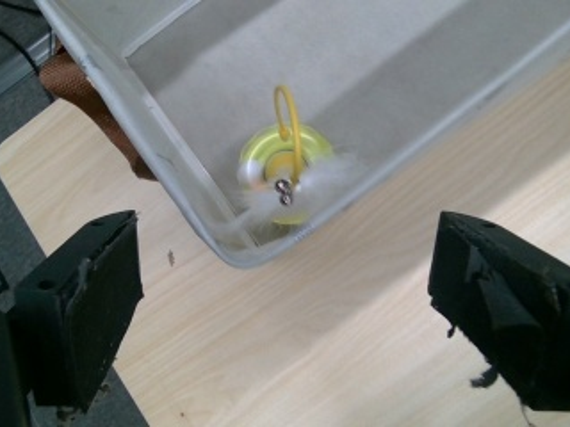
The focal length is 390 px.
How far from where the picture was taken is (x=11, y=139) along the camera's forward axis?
0.40 metres

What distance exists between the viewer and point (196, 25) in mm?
397

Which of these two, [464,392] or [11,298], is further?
[11,298]

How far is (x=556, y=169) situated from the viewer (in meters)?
0.37

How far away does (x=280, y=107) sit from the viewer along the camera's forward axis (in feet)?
1.26

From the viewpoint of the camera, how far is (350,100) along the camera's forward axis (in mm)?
383

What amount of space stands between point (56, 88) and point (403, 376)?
36.0 cm

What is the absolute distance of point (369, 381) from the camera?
0.36 m

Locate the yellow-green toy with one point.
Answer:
[284, 164]

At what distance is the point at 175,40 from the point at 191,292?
0.26m

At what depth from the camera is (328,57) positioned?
0.39 m

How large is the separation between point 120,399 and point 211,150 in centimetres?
90.6

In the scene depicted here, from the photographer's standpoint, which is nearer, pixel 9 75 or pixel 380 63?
pixel 380 63

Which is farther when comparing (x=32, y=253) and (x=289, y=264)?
(x=32, y=253)

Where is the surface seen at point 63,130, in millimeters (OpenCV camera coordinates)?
(-242, -91, 401)

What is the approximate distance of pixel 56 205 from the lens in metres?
0.39

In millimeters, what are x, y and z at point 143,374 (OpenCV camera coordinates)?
(-141, 160, 371)

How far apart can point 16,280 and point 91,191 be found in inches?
33.58
